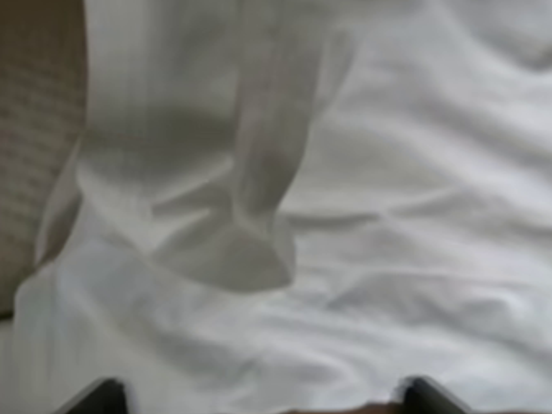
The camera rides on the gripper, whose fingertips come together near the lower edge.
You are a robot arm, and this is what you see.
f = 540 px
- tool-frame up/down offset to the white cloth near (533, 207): down by 22 mm
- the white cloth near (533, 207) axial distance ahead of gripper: 130 mm
